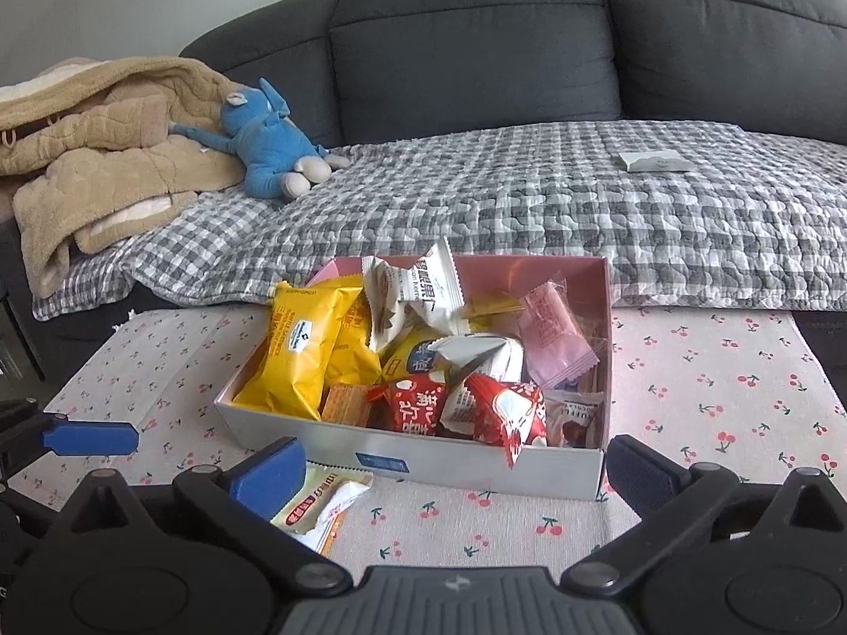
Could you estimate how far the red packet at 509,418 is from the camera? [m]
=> 0.214 m
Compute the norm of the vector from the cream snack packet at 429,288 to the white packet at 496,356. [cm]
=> 7.6 cm
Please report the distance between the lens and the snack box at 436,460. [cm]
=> 24.8 cm
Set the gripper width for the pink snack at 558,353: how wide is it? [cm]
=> 3.6 cm
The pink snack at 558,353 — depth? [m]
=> 0.273 m
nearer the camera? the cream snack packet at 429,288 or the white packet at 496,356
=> the white packet
